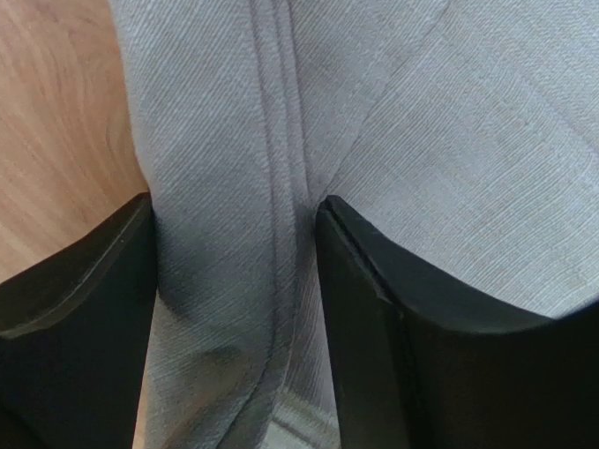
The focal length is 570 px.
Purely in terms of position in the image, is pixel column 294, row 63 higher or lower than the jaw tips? In the image, pixel column 294, row 63 appears higher than the jaw tips.
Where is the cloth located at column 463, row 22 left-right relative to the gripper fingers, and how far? About 6.0 cm right.
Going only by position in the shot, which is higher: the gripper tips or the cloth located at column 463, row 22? In the shot, the cloth located at column 463, row 22 appears higher than the gripper tips.
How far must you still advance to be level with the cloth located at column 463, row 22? 3.9 cm.
